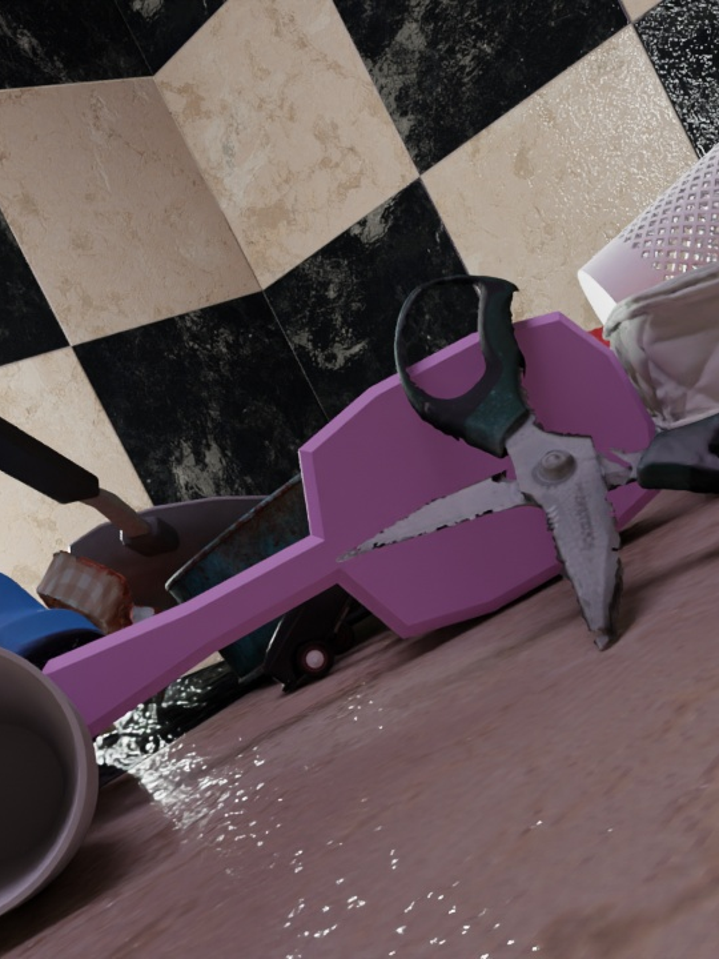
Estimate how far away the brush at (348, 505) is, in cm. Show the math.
Edges: (79, 715), (628, 383)
Physical size across the view ≈ 22.9 cm
Apparent size = sqrt((628 - 79)^2 + (715 - 383)^2) = 642 px
Focal length ≈ 1220 px
Distance = focal length * physical size / apparent size = 1220 * 22.9 / 642 = 43.5 cm
